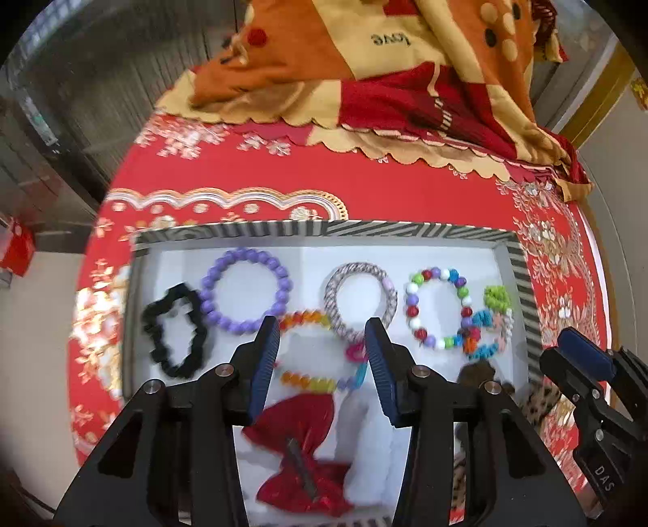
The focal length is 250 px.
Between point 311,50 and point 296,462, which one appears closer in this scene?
point 296,462

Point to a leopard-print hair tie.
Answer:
(539, 401)

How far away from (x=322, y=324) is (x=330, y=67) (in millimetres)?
300

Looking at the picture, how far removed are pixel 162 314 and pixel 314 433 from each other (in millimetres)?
146

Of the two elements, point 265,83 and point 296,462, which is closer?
point 296,462

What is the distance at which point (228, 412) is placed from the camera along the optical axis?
65 mm

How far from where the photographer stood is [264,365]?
3.56 inches

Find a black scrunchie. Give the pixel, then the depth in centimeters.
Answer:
(175, 330), 16.7 centimeters

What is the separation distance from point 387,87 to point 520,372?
1.131 ft

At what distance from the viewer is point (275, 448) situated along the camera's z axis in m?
0.134

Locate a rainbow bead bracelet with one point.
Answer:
(308, 379)

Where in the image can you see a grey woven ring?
[391, 296]

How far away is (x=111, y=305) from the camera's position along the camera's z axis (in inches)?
6.57

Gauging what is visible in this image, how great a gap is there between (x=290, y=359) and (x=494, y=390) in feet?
0.443

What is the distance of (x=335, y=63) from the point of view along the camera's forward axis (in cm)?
24.2

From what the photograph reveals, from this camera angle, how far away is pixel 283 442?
0.429 ft

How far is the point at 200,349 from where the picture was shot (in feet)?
0.508

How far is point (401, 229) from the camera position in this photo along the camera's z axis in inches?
7.04

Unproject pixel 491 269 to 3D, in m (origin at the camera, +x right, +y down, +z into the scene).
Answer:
(0.168, 0.004, 0.204)

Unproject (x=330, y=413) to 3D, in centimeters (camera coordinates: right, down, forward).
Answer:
(0.7, 9.8, 14.5)

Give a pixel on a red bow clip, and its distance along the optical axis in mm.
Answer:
(304, 466), 124 mm

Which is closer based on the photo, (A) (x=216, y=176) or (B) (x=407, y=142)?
(A) (x=216, y=176)

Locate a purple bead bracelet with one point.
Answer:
(211,284)
